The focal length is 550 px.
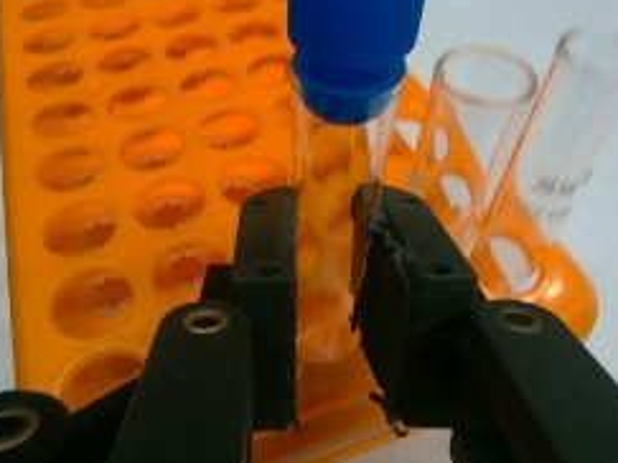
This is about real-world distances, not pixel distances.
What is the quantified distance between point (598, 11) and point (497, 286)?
23.2 centimetres

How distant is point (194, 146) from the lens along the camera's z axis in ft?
0.502

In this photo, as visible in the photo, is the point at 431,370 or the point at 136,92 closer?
the point at 431,370

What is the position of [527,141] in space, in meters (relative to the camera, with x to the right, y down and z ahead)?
(0.041, -0.017, 0.105)

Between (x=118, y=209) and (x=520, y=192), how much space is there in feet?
0.308

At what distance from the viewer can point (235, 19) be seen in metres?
0.196

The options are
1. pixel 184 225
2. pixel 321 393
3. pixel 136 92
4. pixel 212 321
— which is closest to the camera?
pixel 212 321

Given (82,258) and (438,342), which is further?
(82,258)

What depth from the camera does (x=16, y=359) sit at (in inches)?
4.52

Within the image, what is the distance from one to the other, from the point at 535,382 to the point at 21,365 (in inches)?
3.93

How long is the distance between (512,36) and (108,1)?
0.621 feet

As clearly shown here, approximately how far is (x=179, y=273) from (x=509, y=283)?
0.076 meters

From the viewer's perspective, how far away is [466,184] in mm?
94

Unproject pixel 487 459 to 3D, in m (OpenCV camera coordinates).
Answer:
(0.022, 0.029, 0.071)

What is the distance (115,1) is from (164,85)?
0.062 metres

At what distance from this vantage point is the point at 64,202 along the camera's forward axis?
0.139 m

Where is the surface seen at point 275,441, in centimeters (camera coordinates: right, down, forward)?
(-0.6, 3.6, 9.5)

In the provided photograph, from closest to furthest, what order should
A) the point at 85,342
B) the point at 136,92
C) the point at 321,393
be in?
the point at 321,393 < the point at 85,342 < the point at 136,92

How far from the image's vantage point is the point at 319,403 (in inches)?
3.73

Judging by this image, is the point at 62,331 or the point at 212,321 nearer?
the point at 212,321

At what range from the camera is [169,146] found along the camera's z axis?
155 millimetres

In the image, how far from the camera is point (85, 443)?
6.4cm

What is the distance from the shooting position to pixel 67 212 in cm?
13.8
